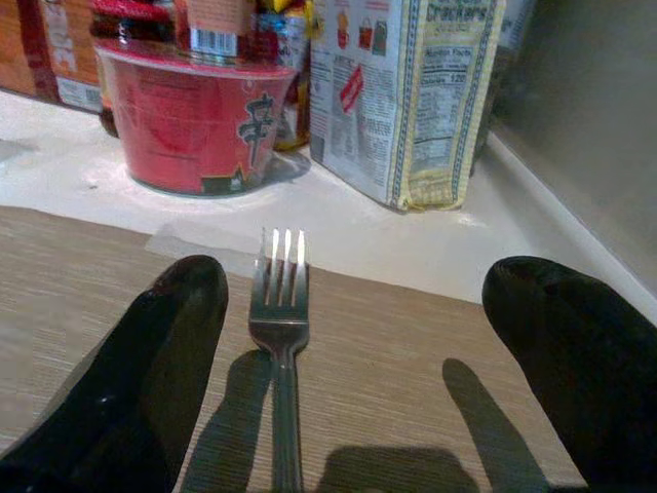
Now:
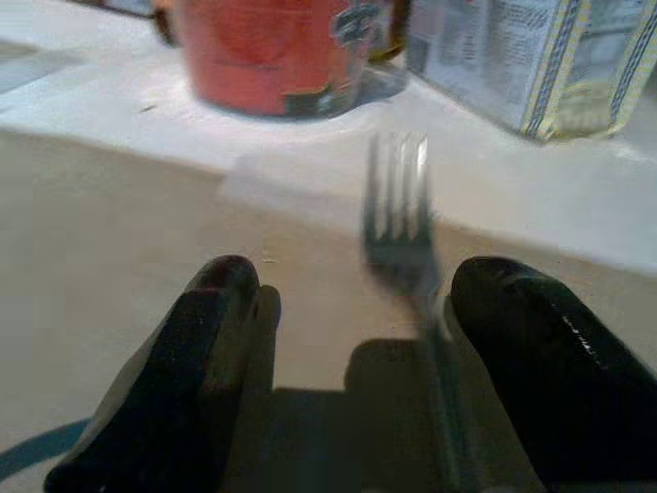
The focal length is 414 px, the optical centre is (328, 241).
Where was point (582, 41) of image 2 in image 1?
[417, 144]
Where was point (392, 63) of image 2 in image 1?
[300, 153]
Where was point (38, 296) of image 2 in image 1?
[2, 317]
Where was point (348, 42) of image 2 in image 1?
[252, 141]
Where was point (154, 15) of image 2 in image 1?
[102, 113]
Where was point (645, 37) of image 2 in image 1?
[461, 142]
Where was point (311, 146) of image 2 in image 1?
[222, 216]
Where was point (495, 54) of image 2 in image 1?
[365, 150]
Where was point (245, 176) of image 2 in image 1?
[167, 237]
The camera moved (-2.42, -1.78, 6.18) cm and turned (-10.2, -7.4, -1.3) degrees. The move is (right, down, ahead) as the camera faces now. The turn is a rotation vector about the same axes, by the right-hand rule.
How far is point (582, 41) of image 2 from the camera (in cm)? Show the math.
In image 1: (417, 144)
Lens distortion: small
Without the rotation = (417, 144) rotated by (10.2, 7.4, 1.3) degrees = (486, 59)
Disparity in x = 486 - 582 = -96 px
Pixels from centre = 486 - 328 = 158 px
Depth = (focal length * move right - pixels from centre * move ahead) / disparity = (414 * (-2.42) - 158 * 6.18) / (-96) = (-1001.88 - 976.44) / (-96) = -1978.32 / (-96) = 20.6 cm
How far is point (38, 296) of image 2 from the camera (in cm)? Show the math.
In image 1: (2, 317)
Lens distortion: small
Without the rotation = (2, 317) rotated by (10.2, 7.4, 1.3) degrees = (84, 233)
Disparity in y = 233 - 296 = -63 px
Pixels from centre = 233 - 241 = -8 px
Depth = (focal length * move down - pixels from centre * move ahead) / disparity = (414 * (-1.78) - (-8) * 6.18) / (-63) = (-736.92 - (-49.44)) / (-63) = -687.48 / (-63) = 10.9 cm
